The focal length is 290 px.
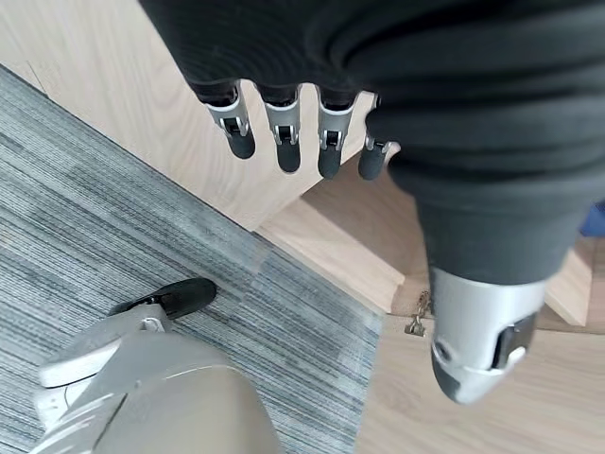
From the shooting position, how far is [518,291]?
2.44 inches

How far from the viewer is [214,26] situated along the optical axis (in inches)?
2.45

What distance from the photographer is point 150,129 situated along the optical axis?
1.457ft

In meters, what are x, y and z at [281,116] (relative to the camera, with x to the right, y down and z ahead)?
(-0.014, -0.060, 0.141)

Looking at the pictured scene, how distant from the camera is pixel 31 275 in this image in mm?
481

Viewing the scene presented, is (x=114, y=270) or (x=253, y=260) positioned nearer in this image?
(x=114, y=270)

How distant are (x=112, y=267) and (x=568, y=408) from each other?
0.72m

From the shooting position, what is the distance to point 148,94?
1.183 feet

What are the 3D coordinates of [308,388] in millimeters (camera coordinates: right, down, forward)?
(-3, 325, 662)

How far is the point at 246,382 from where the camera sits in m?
0.21

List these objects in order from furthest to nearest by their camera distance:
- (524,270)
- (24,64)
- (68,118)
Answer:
(68,118), (24,64), (524,270)

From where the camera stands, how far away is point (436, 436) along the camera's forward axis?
49.5cm

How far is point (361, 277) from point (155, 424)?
0.58 metres

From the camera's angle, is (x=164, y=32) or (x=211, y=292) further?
(x=211, y=292)

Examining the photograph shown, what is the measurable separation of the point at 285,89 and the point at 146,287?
1.779 ft

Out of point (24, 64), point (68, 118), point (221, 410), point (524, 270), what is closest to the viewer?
point (524, 270)

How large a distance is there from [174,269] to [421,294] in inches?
20.47

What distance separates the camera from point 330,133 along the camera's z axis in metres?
0.16

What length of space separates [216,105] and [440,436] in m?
0.58

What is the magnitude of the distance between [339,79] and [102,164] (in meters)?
0.64

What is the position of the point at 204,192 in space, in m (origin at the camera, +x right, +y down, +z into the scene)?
(-0.198, -0.095, 0.554)

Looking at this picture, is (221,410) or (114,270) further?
(114,270)

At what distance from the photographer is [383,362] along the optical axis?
67.0cm
